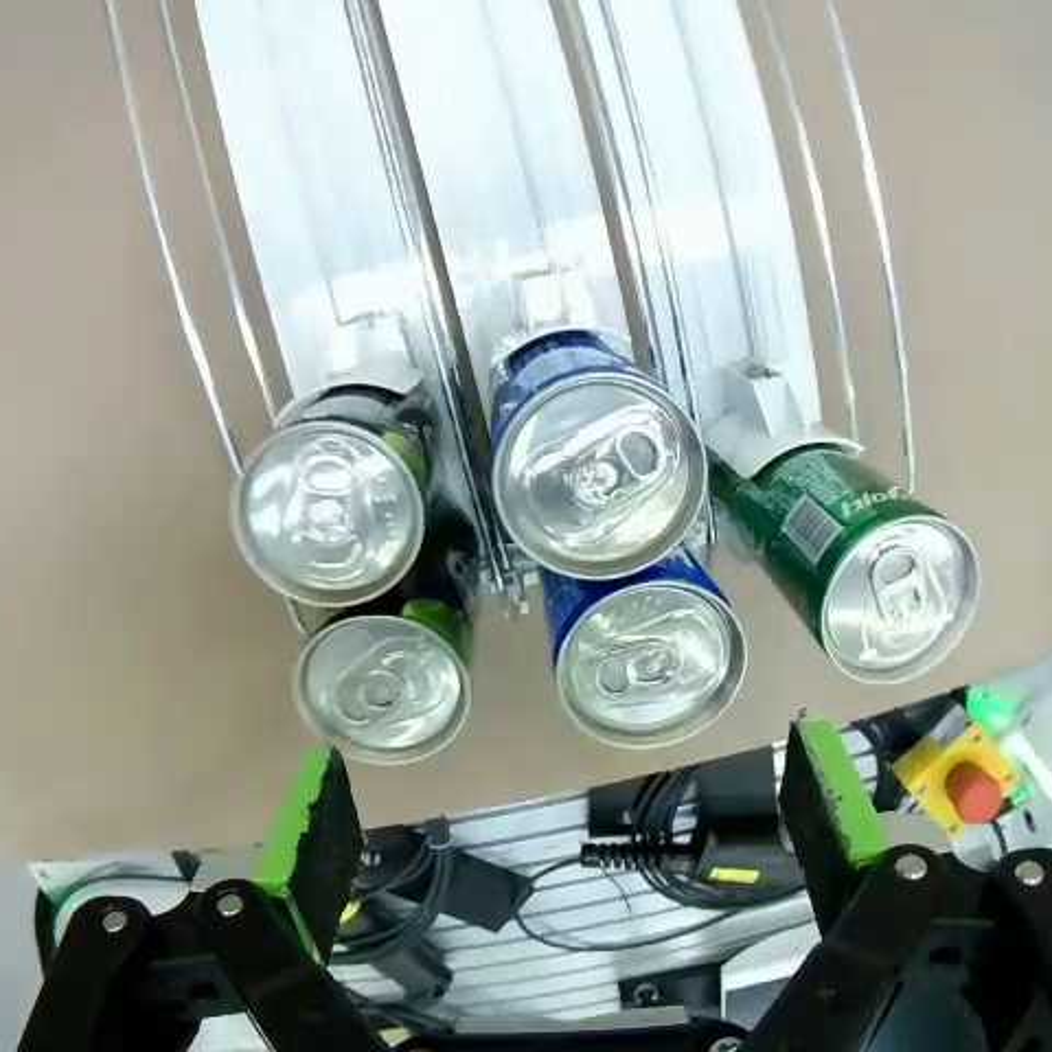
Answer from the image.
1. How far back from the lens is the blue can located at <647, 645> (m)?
0.203 meters
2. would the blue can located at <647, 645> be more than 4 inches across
nope
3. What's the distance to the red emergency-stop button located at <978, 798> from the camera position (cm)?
46.3 centimeters
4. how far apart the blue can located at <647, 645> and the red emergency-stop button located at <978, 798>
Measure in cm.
42.0 centimeters
